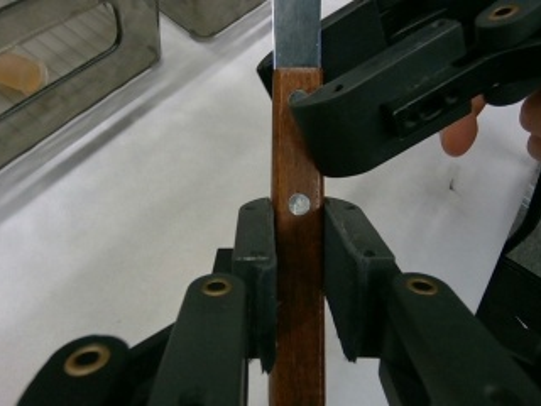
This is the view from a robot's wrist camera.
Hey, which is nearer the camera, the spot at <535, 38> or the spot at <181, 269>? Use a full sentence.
Of the spot at <181, 269> and the spot at <535, 38>, the one nearer the lens is the spot at <535, 38>.
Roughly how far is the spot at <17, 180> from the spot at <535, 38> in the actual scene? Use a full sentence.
distance from the spot at <17, 180> to the spot at <535, 38> is roughly 21.9 centimetres
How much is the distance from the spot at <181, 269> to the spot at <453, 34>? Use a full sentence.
Going straight from the spot at <181, 269> to the spot at <453, 34> covers 15.2 centimetres.
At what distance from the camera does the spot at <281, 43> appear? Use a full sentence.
The spot at <281, 43> is at a depth of 9.2 centimetres.
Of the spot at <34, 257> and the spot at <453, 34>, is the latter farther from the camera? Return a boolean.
False
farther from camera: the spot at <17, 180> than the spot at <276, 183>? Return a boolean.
True
